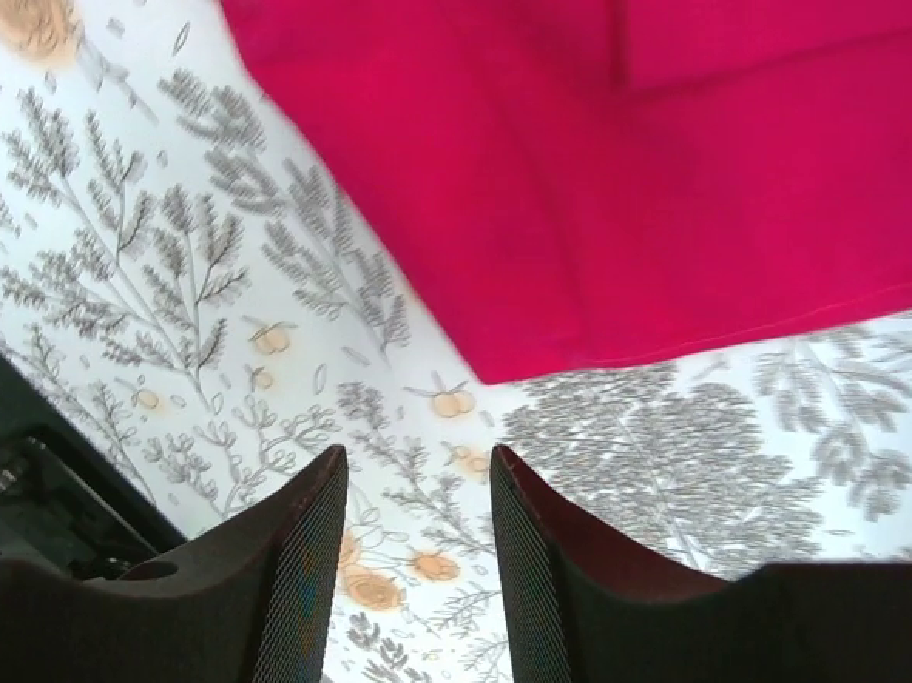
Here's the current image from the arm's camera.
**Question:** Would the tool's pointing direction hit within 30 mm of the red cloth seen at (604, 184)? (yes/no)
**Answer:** no

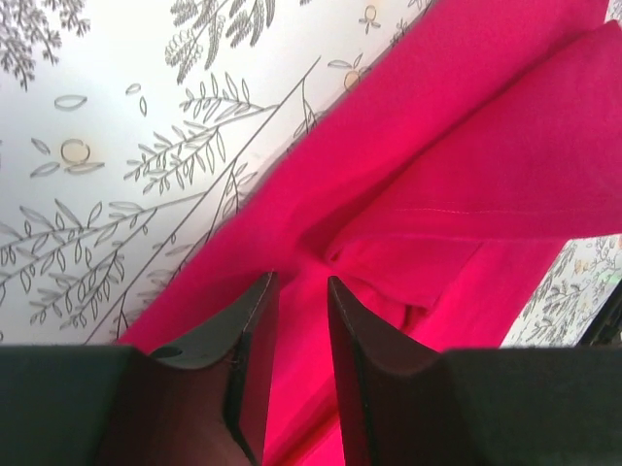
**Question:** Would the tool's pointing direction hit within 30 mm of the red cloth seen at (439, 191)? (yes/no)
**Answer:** no

